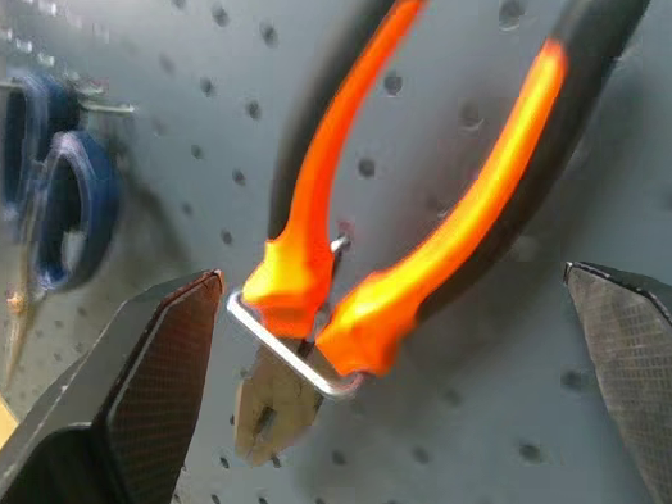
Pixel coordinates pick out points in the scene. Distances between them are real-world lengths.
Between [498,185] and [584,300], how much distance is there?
0.026m

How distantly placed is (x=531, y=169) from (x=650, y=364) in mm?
39

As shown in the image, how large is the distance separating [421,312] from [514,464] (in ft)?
0.184

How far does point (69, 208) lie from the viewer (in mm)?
195

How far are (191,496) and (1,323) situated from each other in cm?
20.1

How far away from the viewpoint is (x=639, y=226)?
3.99 inches

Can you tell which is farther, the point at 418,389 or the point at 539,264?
the point at 418,389

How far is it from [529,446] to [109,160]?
16.4cm

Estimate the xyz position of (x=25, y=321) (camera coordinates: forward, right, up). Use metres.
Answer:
(0.244, -0.148, -0.033)

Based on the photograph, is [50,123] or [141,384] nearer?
[141,384]

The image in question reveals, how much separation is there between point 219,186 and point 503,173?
11.0cm

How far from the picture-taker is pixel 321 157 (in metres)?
0.098

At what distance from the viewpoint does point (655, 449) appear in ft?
0.242

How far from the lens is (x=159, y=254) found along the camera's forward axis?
20.5 centimetres

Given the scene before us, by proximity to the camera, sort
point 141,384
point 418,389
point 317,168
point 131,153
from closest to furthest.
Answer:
point 141,384 → point 317,168 → point 418,389 → point 131,153

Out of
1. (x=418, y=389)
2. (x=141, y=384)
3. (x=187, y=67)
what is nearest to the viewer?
(x=141, y=384)

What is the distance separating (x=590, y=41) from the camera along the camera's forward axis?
8.6 centimetres

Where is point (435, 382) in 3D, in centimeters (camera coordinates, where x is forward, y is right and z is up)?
(13.8, 2.7, -3.6)

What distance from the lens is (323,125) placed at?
9.4 cm

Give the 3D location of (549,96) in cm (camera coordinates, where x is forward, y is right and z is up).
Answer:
(8.7, 3.8, 2.7)

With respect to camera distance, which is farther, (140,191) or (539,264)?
(140,191)

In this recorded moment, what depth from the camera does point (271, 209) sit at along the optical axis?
10.9cm

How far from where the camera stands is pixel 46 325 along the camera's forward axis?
28.8cm
